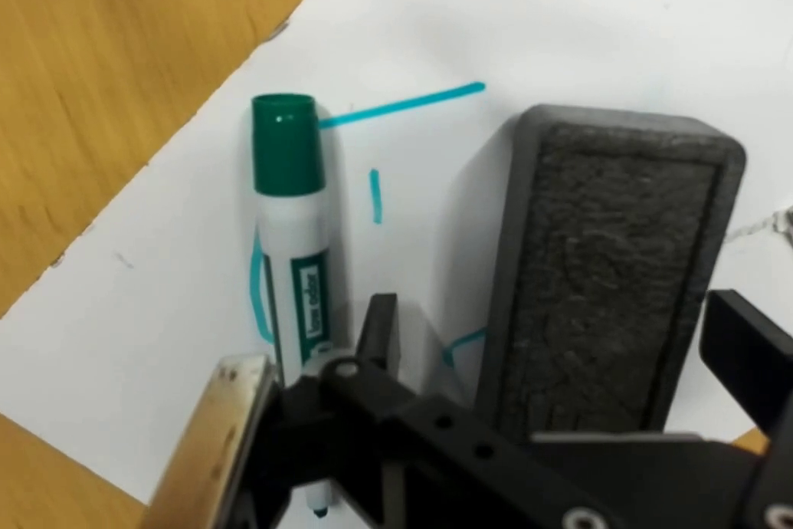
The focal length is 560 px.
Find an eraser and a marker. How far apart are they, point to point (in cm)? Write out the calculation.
Eraser: at (607, 275), depth ≈ 13.7 cm
Marker: at (291, 214), depth ≈ 14.2 cm
Gap across the image ≈ 8.0 cm
Depth gap = 14.2 − 13.7 = 0.5 cm
Total distance = √(gap across the image² + depth gap²) = √(8.0² + 0.5²) = 8.0 cm
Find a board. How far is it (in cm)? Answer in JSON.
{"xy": [154, 298], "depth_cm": 17.3}
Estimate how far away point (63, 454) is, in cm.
19.6
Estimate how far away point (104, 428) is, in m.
0.191
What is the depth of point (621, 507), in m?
0.081
